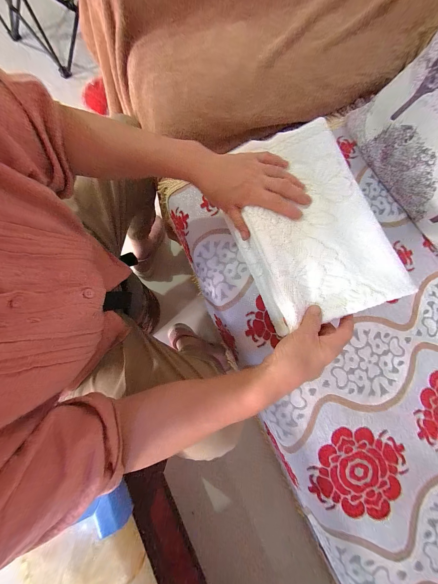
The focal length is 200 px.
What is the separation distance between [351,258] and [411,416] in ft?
1.074

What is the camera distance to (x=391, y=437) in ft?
1.175

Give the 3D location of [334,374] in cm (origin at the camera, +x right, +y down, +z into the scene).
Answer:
(21.5, 15.4, 37.6)

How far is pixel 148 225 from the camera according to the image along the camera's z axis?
2.287ft

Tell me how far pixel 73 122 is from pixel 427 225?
64.2 cm

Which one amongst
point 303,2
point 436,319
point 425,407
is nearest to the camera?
point 425,407

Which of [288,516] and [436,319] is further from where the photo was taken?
[288,516]

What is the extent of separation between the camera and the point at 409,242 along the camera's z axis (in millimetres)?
440

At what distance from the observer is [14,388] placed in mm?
174

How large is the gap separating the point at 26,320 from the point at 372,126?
2.310ft

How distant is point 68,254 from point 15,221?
0.058 m

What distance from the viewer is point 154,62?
460 mm

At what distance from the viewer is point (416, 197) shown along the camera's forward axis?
411 mm

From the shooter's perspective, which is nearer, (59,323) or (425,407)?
(59,323)

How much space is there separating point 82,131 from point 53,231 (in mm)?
135

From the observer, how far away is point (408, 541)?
325mm

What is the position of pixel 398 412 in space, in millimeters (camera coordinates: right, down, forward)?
(328, 221, 367)

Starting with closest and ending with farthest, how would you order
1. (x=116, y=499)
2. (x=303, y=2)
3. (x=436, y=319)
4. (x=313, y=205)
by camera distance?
(x=116, y=499) < (x=313, y=205) < (x=436, y=319) < (x=303, y=2)

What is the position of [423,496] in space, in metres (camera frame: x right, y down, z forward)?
(0.347, 0.347, 0.341)

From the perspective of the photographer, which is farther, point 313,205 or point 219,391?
point 313,205

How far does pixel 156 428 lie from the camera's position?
0.238 meters

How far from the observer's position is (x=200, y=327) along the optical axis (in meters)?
0.839

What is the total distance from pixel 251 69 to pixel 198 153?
0.388 metres
